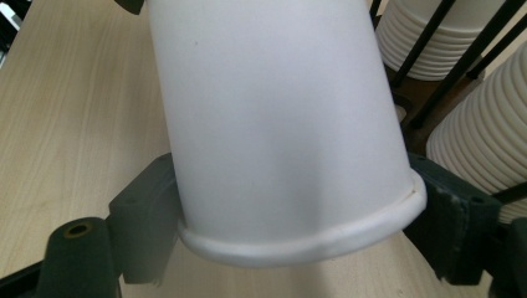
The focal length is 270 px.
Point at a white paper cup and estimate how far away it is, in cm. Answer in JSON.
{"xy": [274, 124], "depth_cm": 6.2}
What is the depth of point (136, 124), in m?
0.206
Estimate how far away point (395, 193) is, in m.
0.068
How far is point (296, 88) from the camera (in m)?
0.062
